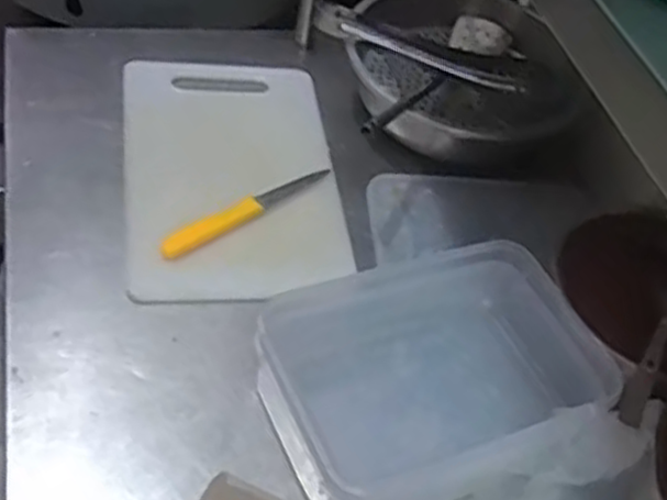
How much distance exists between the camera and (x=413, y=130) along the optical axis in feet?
2.750

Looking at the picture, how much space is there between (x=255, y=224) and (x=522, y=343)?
10.36 inches

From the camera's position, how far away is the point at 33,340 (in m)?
0.660

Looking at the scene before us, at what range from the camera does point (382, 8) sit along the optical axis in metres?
0.910

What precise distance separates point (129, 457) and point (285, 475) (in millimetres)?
114

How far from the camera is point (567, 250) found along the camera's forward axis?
70.5cm

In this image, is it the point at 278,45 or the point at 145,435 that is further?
the point at 278,45

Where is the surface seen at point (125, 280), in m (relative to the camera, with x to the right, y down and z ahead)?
(-0.173, 0.026, 0.708)

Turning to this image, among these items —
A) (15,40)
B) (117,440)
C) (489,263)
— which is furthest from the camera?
(15,40)

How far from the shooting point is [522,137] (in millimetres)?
828

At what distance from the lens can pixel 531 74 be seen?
88.4 cm

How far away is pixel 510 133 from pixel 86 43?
1.506 feet

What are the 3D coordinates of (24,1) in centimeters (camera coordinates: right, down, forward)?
(-41.9, -33.7, 117.7)

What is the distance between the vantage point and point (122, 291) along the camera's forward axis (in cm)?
70.5

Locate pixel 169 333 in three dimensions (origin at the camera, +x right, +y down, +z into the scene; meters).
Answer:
(-0.132, 0.068, 0.684)

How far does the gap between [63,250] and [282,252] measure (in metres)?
0.186

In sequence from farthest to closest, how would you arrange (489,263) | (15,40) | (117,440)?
1. (15,40)
2. (489,263)
3. (117,440)

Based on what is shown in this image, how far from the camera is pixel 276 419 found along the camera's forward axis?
0.622 meters

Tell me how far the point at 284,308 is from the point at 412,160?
0.926ft

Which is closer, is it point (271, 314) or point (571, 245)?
point (271, 314)

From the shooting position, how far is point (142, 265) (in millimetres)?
709

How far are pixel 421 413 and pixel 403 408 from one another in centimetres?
1.4

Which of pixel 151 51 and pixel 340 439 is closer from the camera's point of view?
pixel 340 439
